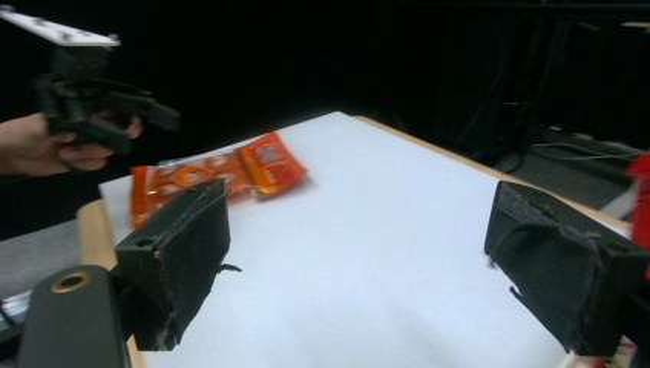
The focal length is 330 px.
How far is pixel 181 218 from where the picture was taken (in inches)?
2.94

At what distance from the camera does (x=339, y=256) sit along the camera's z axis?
1.264ft

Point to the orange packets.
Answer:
[221, 174]

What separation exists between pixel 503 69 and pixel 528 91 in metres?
0.453

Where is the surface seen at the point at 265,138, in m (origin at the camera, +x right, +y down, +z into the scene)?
(-0.112, -0.086, 0.644)

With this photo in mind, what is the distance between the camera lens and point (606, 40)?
1680 mm

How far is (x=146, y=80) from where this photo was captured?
1114 millimetres

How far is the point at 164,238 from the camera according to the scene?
6.7 cm

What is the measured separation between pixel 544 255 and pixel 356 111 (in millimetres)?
1711

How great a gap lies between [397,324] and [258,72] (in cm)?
121.1

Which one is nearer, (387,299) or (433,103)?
(387,299)

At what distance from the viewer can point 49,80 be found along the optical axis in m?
0.344

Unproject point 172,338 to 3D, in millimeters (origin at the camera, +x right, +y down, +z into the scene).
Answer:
(-33, 34, 72)

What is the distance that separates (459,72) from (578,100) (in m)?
0.932

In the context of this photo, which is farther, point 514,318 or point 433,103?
point 433,103

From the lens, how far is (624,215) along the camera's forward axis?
4.318 feet

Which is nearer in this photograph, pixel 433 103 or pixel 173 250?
pixel 173 250

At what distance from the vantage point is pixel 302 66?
1427mm
